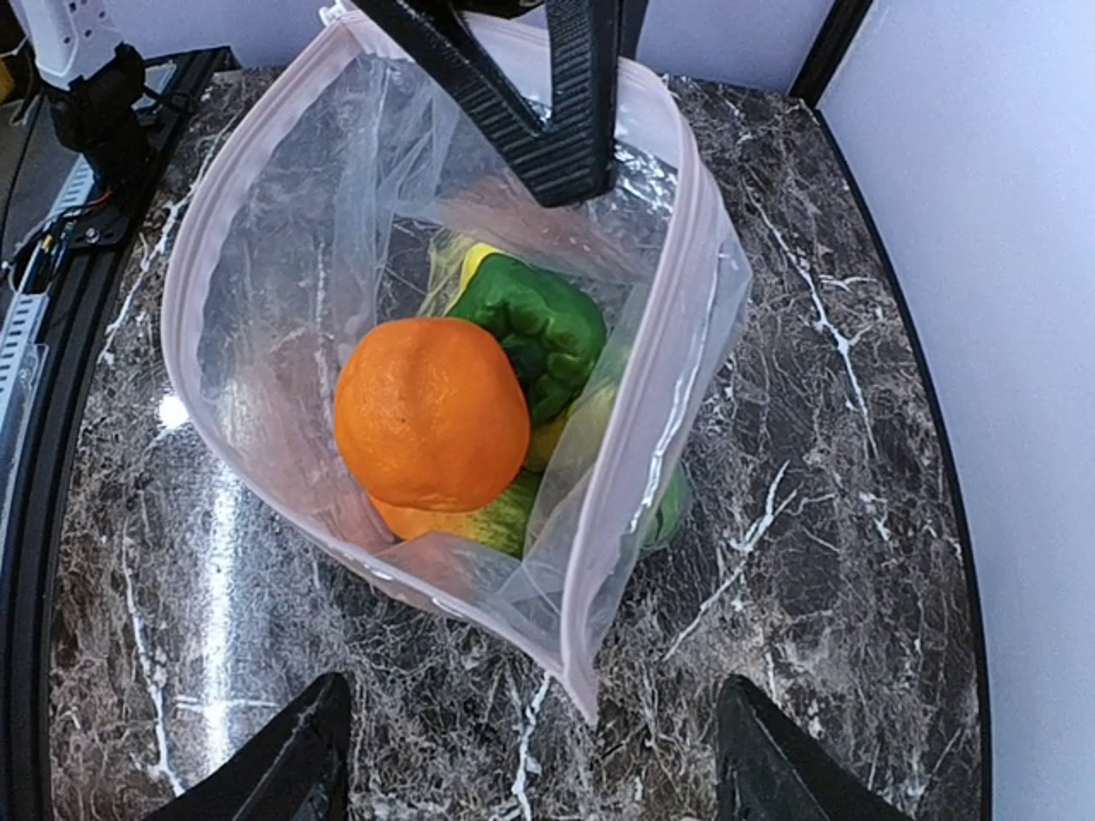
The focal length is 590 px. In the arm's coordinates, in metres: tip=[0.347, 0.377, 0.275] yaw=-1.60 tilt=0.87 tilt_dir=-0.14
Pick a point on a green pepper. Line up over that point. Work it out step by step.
Green pepper: pixel (544, 324)
Where the gripper would land: (478, 672)
Gap right in the image ≈ 0.018 m
Gap up in the image ≈ 0.142 m
Image right, in the arm's axes = (cos(yaw), sin(yaw)) = (cos(-1.60), sin(-1.60)) = (-0.029, -1.000)
Image up, in the arm's axes = (-sin(yaw), cos(yaw)) = (1.000, -0.029)
Move = gap right · image right + gap up · image up = 0.018 · (-0.029, -1.000) + 0.142 · (1.000, -0.029) = (0.141, -0.022) m
Goal = tip + move = (0.347, 0.377) + (0.141, -0.022) = (0.488, 0.355) m
Distance to move = √(0.141² + (-0.022)²) = 0.143 m
Lined up already (within 0.02 m)? 0.143 ≥ 0.02, so no
